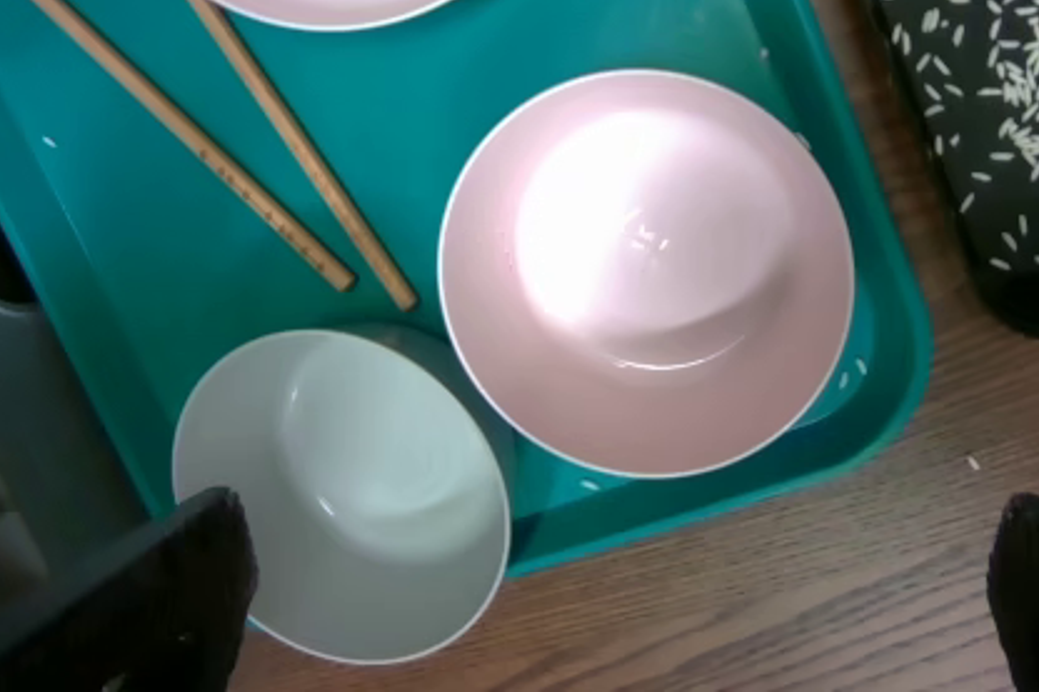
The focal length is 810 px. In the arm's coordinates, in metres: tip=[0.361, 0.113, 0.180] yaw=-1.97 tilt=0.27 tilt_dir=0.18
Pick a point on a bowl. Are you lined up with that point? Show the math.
Bowl: pixel (643, 266)
Spot straight below the gripper: (704, 236)
Error right in the picture ≈ -0.021 m
Error up in the picture ≈ -0.012 m
Picture right, in the arm's axes = (cos(yaw), sin(yaw)) = (cos(-1.97), sin(-1.97)) = (-0.389, -0.921)
Picture up, in the arm's axes = (-sin(yaw), cos(yaw)) = (0.921, -0.389)
Move = error right × picture right + error up × picture up = -0.021 × (-0.389, -0.921) + (-0.012) × (0.921, -0.389) = (-0.003, 0.024) m
Target = tip + move = (0.361, 0.113) + (-0.003, 0.024) = (0.358, 0.137) m
Length of the move = √((-0.003)² + 0.024²) = 0.024 m
Lined up (within 0.02 m)? 0.024 ≥ 0.02, so no
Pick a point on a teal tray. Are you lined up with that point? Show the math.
Teal tray: pixel (166, 278)
Spot straight below the gripper: (704, 236)
Error right in the picture ≈ -0.210 m
Error up in the picture ≈ -0.027 m
Picture right, in the arm's axes = (cos(yaw), sin(yaw)) = (cos(-1.97), sin(-1.97)) = (-0.389, -0.921)
Picture up, in the arm's axes = (-sin(yaw), cos(yaw)) = (0.921, -0.389)
Move = error right × picture right + error up × picture up = -0.210 × (-0.389, -0.921) + (-0.027) × (0.921, -0.389) = (0.057, 0.204) m
Target = tip + move = (0.361, 0.113) + (0.057, 0.204) = (0.418, 0.317) m
Length of the move = √(0.057² + 0.204²) = 0.212 m
Lined up (within 0.02 m)? 0.212 ≥ 0.02, so no
